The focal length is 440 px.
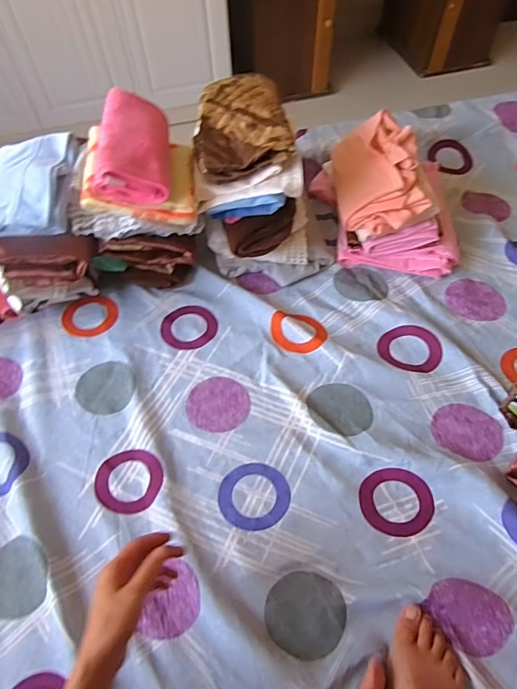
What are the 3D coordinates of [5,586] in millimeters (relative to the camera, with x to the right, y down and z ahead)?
(-309, 296, 543)

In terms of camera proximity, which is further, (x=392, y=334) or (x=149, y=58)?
(x=149, y=58)

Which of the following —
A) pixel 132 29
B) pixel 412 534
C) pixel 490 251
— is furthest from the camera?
pixel 132 29

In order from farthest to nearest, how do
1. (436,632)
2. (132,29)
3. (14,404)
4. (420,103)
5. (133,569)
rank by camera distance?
1. (420,103)
2. (132,29)
3. (14,404)
4. (436,632)
5. (133,569)

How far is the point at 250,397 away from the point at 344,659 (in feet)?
1.118

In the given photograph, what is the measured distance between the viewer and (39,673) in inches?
19.27

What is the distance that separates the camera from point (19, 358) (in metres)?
0.717

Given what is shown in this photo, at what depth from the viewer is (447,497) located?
582 millimetres

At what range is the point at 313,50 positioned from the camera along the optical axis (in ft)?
5.261

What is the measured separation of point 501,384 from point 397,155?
398 mm

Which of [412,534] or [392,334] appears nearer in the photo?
[412,534]

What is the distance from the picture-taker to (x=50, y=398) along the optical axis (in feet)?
2.218

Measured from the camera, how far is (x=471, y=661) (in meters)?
0.485

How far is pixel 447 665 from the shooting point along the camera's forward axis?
478 millimetres

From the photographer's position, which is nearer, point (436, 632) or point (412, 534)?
point (436, 632)

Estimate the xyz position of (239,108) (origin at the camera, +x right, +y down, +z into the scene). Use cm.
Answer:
(-2.8, -35.3, 66.4)

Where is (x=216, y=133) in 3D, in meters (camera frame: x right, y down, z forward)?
(-0.061, -0.308, 0.648)

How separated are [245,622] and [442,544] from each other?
10.14 inches

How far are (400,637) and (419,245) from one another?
0.570 metres

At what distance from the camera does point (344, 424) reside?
64.1cm

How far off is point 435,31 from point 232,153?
1.568m

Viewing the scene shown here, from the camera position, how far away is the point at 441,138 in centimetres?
95.0

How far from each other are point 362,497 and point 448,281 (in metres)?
0.412
